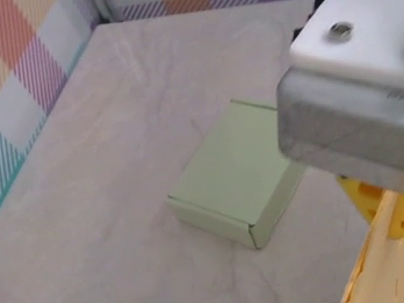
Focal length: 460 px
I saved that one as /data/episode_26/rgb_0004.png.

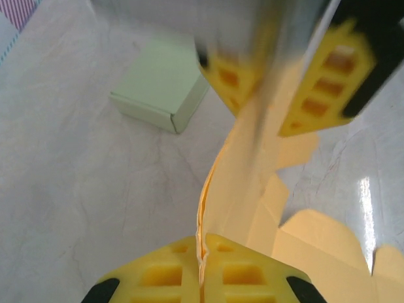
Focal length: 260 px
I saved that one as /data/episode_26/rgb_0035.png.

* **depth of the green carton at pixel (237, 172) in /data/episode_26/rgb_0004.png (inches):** 18.5
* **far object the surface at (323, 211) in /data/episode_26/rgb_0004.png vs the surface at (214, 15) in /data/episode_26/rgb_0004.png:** surface at (214, 15) in /data/episode_26/rgb_0004.png
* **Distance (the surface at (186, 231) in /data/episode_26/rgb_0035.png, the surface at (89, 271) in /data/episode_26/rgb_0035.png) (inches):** 4.7
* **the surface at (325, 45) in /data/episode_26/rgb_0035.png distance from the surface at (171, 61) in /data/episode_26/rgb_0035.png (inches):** 11.8
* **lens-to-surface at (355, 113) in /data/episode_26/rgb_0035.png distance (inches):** 4.0
